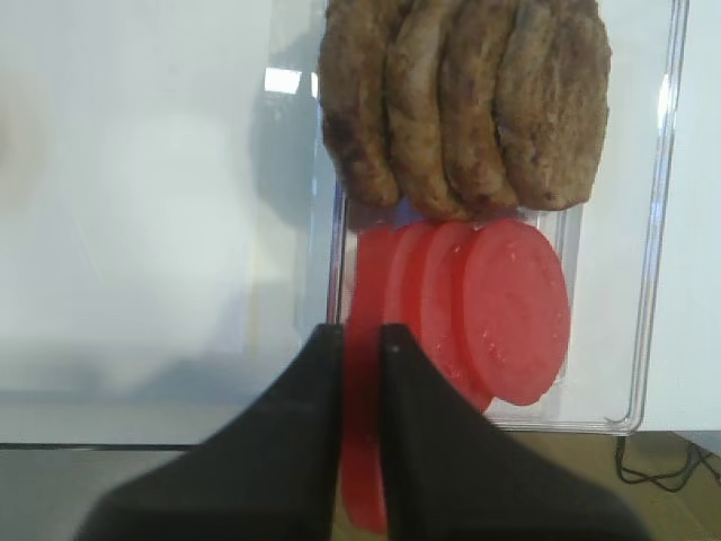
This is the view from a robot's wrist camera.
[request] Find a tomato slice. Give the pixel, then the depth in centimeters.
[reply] x=363, y=452, 11.7 cm
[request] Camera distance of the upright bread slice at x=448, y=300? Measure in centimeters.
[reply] No upright bread slice visible.
